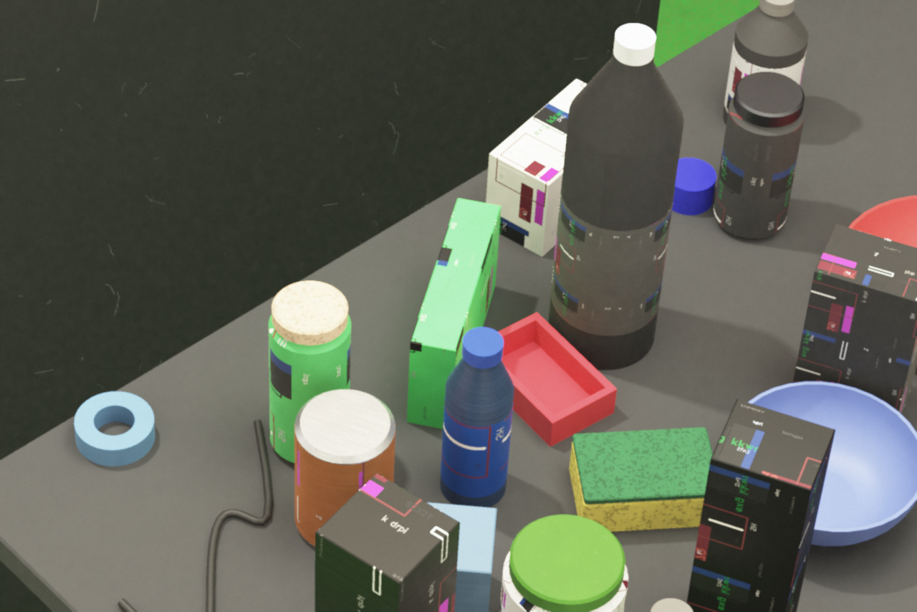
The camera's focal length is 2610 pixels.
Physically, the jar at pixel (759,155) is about 0.15 metres in length.
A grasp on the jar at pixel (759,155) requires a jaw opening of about 0.06 metres.
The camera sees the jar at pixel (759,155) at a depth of 2.16 metres.
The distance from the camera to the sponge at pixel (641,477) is 1.98 metres.
